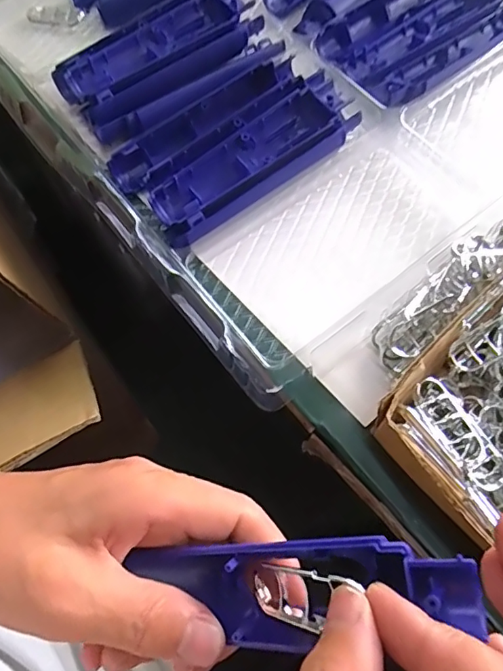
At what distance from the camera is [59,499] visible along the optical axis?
19.7 centimetres

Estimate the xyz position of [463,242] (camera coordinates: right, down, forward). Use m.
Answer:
(0.140, -0.062, 0.334)

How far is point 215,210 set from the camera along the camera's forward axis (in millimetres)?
345

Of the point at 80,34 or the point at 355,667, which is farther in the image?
the point at 80,34

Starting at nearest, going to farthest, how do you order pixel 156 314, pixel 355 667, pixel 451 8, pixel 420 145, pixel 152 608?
pixel 355 667 < pixel 152 608 < pixel 420 145 < pixel 451 8 < pixel 156 314

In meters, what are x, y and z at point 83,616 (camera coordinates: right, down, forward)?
(-0.060, 0.099, 0.179)

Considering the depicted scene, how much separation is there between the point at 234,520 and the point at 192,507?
0.019 metres

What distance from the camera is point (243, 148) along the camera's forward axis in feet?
1.225

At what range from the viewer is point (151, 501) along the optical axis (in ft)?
0.647

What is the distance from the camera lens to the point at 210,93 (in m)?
0.387

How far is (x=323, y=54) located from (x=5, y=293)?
0.561m

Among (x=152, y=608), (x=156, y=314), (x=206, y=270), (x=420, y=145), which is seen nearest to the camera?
(x=152, y=608)

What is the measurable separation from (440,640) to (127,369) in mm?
1017

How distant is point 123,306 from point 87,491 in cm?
89.3

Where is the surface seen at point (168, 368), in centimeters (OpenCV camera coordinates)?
(-18.6, 7.4, 113.0)

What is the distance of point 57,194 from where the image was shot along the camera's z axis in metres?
0.935

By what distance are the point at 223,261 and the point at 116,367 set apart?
805 millimetres

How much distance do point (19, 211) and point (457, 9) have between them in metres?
0.733

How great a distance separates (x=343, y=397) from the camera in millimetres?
323

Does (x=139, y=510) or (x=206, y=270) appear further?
(x=206, y=270)

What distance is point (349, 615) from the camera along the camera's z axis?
0.163m

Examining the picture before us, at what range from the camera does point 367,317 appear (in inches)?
13.07

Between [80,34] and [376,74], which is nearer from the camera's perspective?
[376,74]
